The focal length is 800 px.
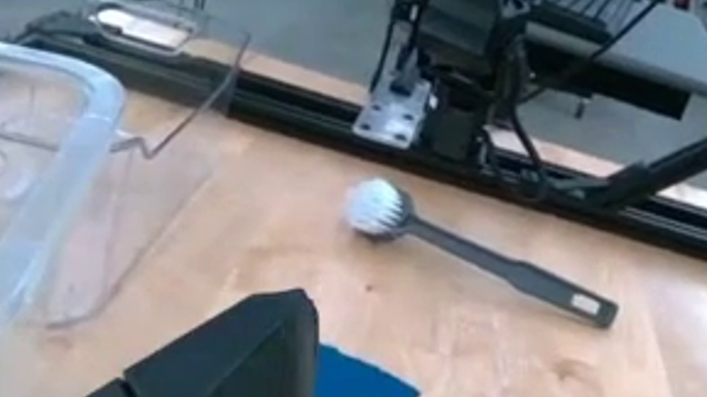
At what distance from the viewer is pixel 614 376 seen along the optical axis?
1.585ft

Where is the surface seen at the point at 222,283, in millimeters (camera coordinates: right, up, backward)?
(-76, -49, -483)

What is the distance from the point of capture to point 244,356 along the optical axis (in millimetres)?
82

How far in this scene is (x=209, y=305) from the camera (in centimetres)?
46.1

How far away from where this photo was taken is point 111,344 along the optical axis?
1.366ft

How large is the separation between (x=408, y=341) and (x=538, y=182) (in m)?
0.258

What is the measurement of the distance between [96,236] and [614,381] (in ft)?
1.018

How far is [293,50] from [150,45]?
2.313 m

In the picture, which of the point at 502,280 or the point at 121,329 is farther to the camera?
the point at 502,280

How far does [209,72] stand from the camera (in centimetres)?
73.1

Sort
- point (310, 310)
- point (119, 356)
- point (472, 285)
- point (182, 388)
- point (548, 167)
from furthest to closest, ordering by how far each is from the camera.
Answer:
point (548, 167)
point (472, 285)
point (119, 356)
point (310, 310)
point (182, 388)

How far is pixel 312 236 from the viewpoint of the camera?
55.0cm

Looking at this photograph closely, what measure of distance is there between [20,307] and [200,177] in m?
0.359

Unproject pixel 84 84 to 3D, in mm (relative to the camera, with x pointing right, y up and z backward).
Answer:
(-105, 45, -325)

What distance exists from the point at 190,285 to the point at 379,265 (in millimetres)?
127

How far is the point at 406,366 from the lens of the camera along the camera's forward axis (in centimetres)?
45.0

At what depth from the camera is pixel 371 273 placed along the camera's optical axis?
1.734 feet

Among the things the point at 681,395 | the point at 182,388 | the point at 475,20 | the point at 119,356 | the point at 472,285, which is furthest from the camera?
the point at 475,20

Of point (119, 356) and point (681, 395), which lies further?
point (681, 395)

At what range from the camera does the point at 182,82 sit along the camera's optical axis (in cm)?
70.2

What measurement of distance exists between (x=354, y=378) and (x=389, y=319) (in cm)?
8.1

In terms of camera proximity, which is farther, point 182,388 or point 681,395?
point 681,395

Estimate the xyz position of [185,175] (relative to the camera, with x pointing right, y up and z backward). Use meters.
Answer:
(-0.104, 0.015, -0.517)
